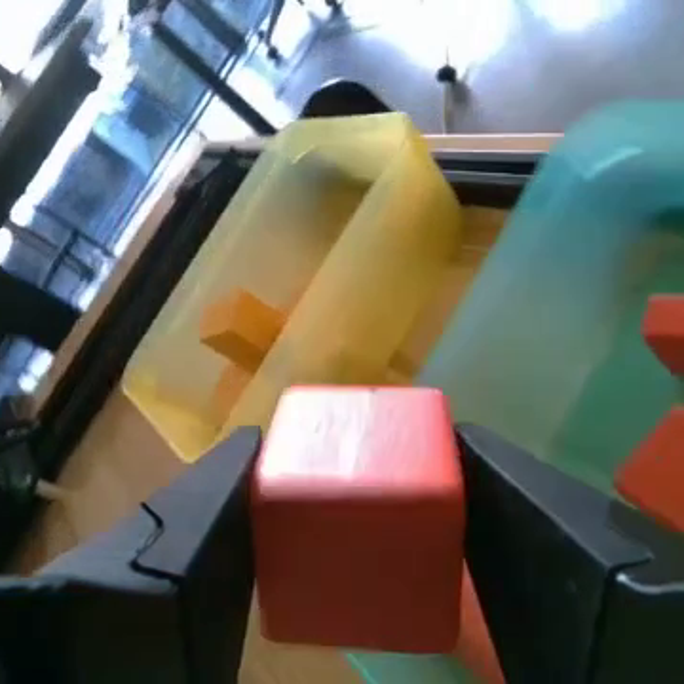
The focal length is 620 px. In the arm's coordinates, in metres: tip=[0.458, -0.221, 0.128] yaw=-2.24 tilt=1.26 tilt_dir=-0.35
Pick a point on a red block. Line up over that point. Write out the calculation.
Red block: pixel (360, 504)
Where the gripper would land: (362, 449)
Offset right in the picture ≈ 0.010 m
Offset up in the picture ≈ -0.020 m
Picture right, in the arm's axes = (cos(yaw), sin(yaw)) = (cos(-2.24), sin(-2.24)) = (-0.620, -0.784)
Picture up, in the arm's axes = (-sin(yaw), cos(yaw)) = (0.784, -0.620)
Move = offset right × picture right + offset up × picture up = 0.010 × (-0.620, -0.784) + (-0.020) × (0.784, -0.620) = (-0.022, 0.005) m
New position = tip + move = (0.458, -0.221) + (-0.022, 0.005) = (0.436, -0.216) m
Length of the move = √((-0.022)² + 0.005²) = 0.023 m
Lined up to begin with (within 0.02 m)? 0.023 ≥ 0.02, so no
